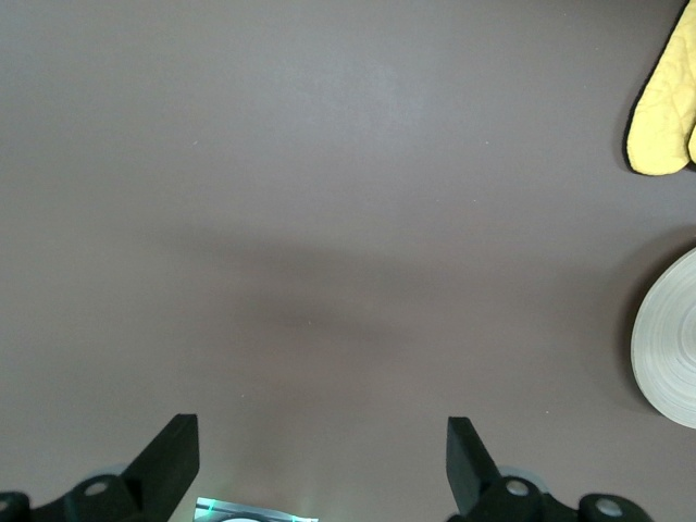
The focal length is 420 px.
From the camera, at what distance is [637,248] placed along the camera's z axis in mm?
580

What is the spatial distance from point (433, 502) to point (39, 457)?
61.5cm

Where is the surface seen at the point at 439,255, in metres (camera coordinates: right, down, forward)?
(0.120, -0.015, 0.575)

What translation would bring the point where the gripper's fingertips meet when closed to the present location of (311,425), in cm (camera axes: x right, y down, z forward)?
(-5.0, 17.9, 47.0)

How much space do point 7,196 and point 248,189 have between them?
0.315 meters

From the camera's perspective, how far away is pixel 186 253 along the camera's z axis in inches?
22.23

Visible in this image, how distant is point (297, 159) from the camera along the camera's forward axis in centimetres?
53.9

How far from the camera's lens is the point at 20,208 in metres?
0.547

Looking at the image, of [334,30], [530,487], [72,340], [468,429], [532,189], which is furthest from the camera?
[72,340]

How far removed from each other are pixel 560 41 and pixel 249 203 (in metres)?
0.438

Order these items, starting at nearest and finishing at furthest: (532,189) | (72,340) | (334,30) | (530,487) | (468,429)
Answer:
(530,487) → (468,429) → (334,30) → (532,189) → (72,340)

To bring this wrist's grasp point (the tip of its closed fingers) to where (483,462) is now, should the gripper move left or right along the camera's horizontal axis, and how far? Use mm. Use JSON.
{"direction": "right", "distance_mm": 47}

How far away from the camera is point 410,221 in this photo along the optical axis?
562 mm

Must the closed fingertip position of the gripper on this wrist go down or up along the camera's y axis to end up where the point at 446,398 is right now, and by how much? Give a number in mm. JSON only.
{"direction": "down", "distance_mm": 136}

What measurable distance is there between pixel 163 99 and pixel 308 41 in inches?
7.58

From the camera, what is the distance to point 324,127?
1.742ft

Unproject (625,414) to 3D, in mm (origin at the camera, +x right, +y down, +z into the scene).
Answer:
(423, 230, 643)

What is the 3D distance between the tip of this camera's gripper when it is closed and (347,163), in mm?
425

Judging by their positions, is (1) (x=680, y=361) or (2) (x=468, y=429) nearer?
(2) (x=468, y=429)

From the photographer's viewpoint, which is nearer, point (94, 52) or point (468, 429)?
point (468, 429)

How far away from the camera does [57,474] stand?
64.5 cm

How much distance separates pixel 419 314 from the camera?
0.595 metres

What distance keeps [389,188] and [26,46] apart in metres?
0.471

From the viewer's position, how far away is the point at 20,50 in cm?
50.3

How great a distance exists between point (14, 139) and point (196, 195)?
0.233m

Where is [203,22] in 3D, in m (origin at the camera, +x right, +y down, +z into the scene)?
(-0.177, -0.291, 0.499)

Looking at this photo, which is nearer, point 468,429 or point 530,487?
point 530,487
